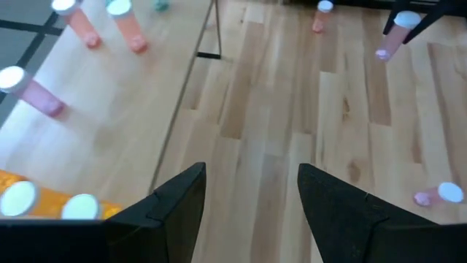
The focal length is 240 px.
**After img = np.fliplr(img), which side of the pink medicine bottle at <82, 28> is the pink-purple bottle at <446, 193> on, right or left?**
left

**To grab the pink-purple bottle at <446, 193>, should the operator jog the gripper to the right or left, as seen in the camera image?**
right

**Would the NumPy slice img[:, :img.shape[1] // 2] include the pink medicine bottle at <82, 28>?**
yes

